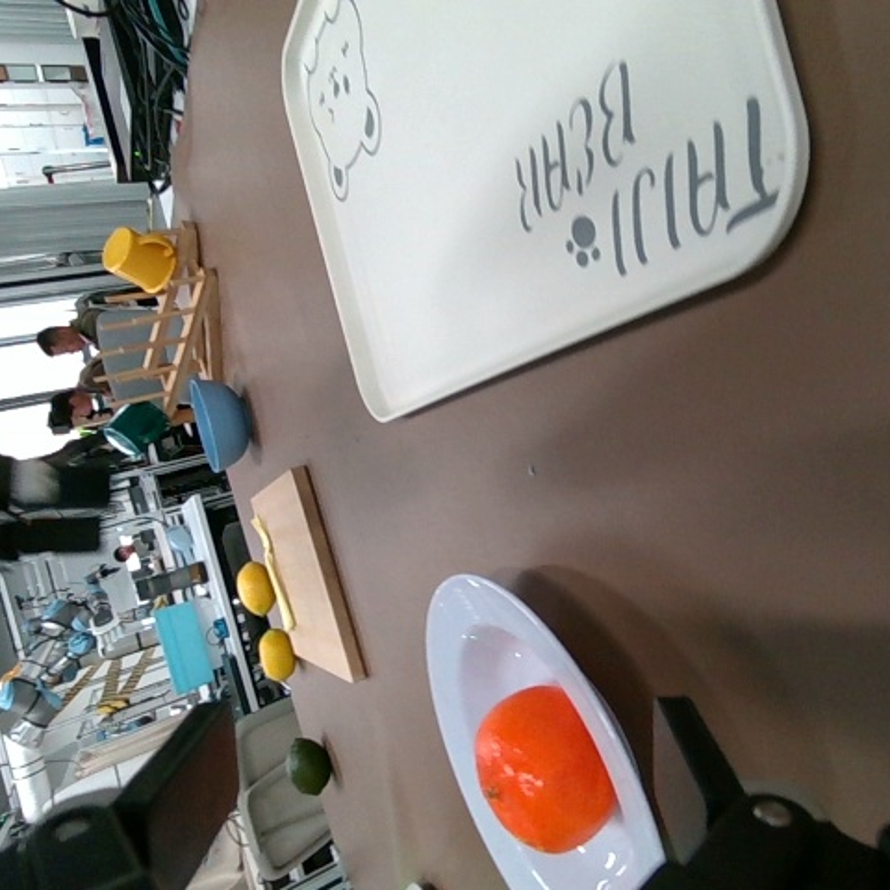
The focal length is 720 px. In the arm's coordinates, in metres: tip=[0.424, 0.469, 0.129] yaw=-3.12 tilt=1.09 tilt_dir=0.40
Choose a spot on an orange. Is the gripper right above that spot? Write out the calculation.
Orange: pixel (540, 768)
Where the gripper would land: (822, 547)
Error right in the image ≈ -0.078 m
Error up in the image ≈ -0.147 m
Image right, in the arm's axes = (cos(yaw), sin(yaw)) = (cos(-3.12), sin(-3.12)) = (-1.000, -0.022)
Image up, in the arm's axes = (-sin(yaw), cos(yaw)) = (0.022, -1.000)
Move = error right * image right + error up * image up = -0.078 * (-1.000, -0.022) + (-0.147) * (0.022, -1.000) = (0.075, 0.149) m
Goal = tip + move = (0.424, 0.469) + (0.075, 0.149) = (0.499, 0.618) m
Distance to move = sqrt(0.075^2 + 0.149^2) = 0.167 m
Lined up (within 0.02 m)? 0.167 >= 0.02, so no
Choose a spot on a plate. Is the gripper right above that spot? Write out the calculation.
Plate: pixel (492, 649)
Where the gripper would land: (822, 547)
Error right in the image ≈ -0.166 m
Error up in the image ≈ -0.155 m
Image right, in the arm's axes = (cos(yaw), sin(yaw)) = (cos(-3.12), sin(-3.12)) = (-1.000, -0.022)
Image up, in the arm's axes = (-sin(yaw), cos(yaw)) = (0.022, -1.000)
Move = error right * image right + error up * image up = -0.166 * (-1.000, -0.022) + (-0.155) * (0.022, -1.000) = (0.163, 0.159) m
Goal = tip + move = (0.424, 0.469) + (0.163, 0.159) = (0.587, 0.628) m
Distance to move = sqrt(0.163^2 + 0.159^2) = 0.228 m
Lined up (within 0.02 m)? 0.228 >= 0.02, so no
